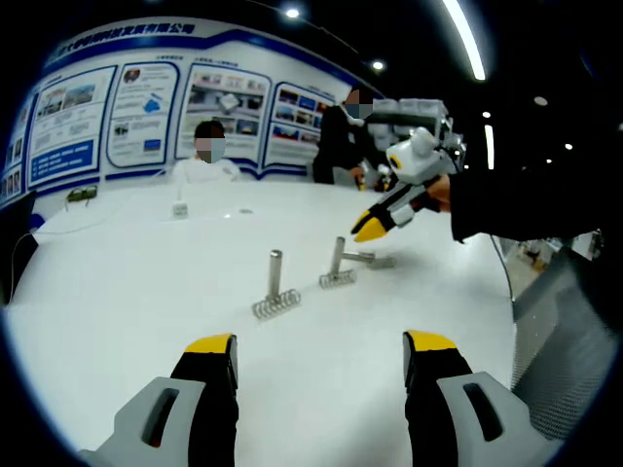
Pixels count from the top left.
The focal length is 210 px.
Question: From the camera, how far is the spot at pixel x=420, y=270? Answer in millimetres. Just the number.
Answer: 333

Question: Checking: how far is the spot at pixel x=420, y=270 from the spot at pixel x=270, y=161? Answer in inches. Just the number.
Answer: 89.9

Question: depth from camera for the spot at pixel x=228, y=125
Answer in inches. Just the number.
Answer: 69.8

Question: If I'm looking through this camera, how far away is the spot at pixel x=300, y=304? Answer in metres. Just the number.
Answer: 0.215

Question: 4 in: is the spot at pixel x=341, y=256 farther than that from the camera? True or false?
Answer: True

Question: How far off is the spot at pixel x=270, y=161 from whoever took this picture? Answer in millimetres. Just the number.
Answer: 2265

